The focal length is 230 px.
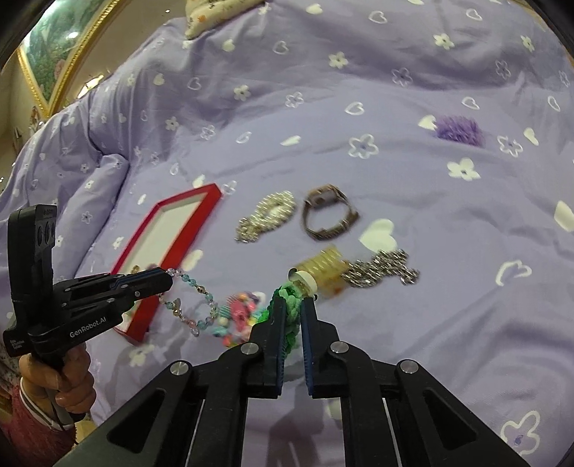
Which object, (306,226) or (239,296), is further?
(306,226)

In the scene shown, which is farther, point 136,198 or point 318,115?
point 136,198

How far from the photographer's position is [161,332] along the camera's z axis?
22.8 centimetres

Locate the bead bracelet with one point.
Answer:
[197,310]

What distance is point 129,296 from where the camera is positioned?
0.150 m

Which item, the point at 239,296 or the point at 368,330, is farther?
the point at 239,296

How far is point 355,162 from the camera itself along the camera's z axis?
11.33 inches

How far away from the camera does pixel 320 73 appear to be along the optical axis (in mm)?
420

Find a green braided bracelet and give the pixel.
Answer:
(290, 317)

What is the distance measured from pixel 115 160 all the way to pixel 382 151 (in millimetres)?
928

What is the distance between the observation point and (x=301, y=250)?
23.8 centimetres

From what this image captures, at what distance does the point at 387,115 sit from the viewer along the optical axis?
33.7 cm

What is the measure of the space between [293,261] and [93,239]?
31.00 inches

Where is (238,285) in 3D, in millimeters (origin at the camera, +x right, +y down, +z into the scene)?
(-52, 55, 238)

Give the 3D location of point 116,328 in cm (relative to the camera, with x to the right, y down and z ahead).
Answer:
(-24.2, 12.9, 23.7)

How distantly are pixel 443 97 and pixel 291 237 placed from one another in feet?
1.322

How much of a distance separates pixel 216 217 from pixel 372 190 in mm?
237

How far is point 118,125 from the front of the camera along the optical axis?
608 mm

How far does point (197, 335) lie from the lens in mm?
206
